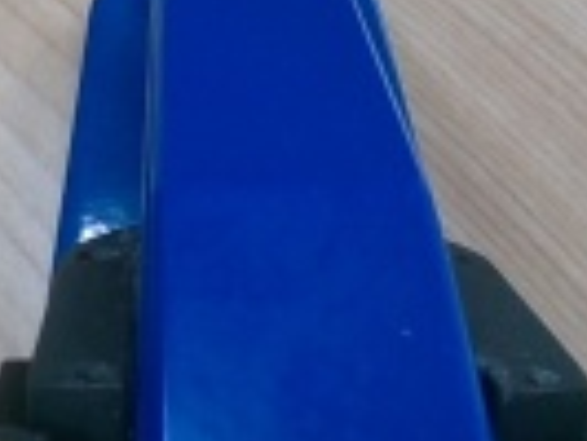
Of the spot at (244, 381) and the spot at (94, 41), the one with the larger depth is the spot at (94, 41).
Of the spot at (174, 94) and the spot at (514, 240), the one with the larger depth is the spot at (514, 240).
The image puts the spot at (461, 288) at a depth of 0.092 m.
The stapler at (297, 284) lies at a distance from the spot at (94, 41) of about 0.090 m.
